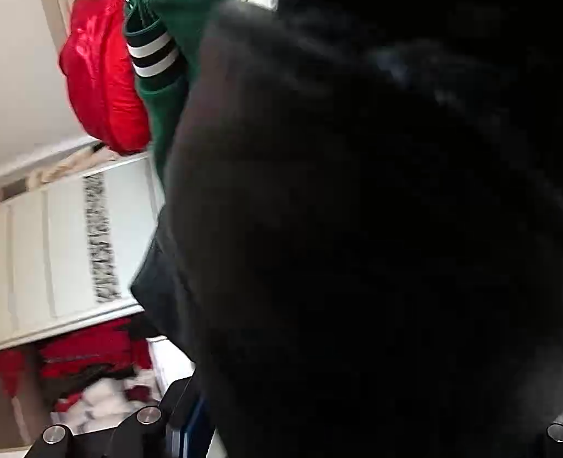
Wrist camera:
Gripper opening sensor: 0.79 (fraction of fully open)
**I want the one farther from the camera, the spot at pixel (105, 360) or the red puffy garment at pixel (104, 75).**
The spot at pixel (105, 360).

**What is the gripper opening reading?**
0.79 of fully open

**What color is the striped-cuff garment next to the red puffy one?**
green

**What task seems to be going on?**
handling clothes

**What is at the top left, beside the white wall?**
a shiny red puffy garment

